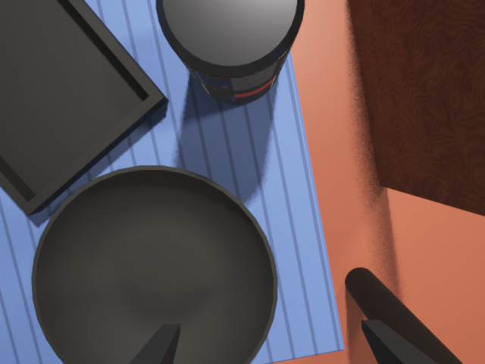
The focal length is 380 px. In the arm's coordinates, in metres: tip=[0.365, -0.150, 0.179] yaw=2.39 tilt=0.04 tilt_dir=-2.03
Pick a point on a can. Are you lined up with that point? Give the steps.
Can: at (232, 42)
Where the gripper would land: (260, 248)
Error right in the picture ≈ -0.013 m
Error up in the picture ≈ 0.116 m
Picture right, in the arm's axes = (cos(yaw), sin(yaw)) = (cos(2.39), sin(2.39)) = (-0.731, 0.683)
Picture up, in the arm's axes = (-sin(yaw), cos(yaw)) = (-0.683, -0.731)
Move = error right * picture right + error up * picture up = -0.013 * (-0.731, 0.683) + 0.116 * (-0.683, -0.731) = (-0.070, -0.094) m
New position = tip + move = (0.365, -0.150) + (-0.070, -0.094) = (0.295, -0.244) m
Distance to move = sqrt((-0.070)^2 + (-0.094)^2) = 0.117 m
Lined up (within 0.02 m)? 0.117 >= 0.02, so no
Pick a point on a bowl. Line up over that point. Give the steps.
Bowl: at (154, 270)
Where the gripper would land: (260, 248)
Error right in the picture ≈ -0.081 m
Error up in the picture ≈ -0.023 m
Picture right, in the arm's axes = (cos(yaw), sin(yaw)) = (cos(2.39), sin(2.39)) = (-0.731, 0.683)
Picture up, in the arm's axes = (-sin(yaw), cos(yaw)) = (-0.683, -0.731)
Move = error right * picture right + error up * picture up = -0.081 * (-0.731, 0.683) + (-0.023) * (-0.683, -0.731) = (0.075, -0.039) m
New position = tip + move = (0.365, -0.150) + (0.075, -0.039) = (0.440, -0.189) m
Distance to move = sqrt(0.075^2 + (-0.039)^2) = 0.085 m
Lined up already (within 0.02 m)? 0.085 >= 0.02, so no
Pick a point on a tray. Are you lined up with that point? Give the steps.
Tray: at (63, 97)
Where the gripper would land: (260, 248)
Error right in the picture ≈ -0.145 m
Error up in the picture ≈ 0.111 m
Picture right, in the arm's axes = (cos(yaw), sin(yaw)) = (cos(2.39), sin(2.39)) = (-0.731, 0.683)
Picture up, in the arm's axes = (-sin(yaw), cos(yaw)) = (-0.683, -0.731)
Move = error right * picture right + error up * picture up = -0.145 * (-0.731, 0.683) + 0.111 * (-0.683, -0.731) = (0.030, -0.180) m
New position = tip + move = (0.365, -0.150) + (0.030, -0.180) = (0.395, -0.330) m
Distance to move = sqrt(0.030^2 + (-0.180)^2) = 0.182 m
Lined up (within 0.02 m)? 0.182 >= 0.02, so no
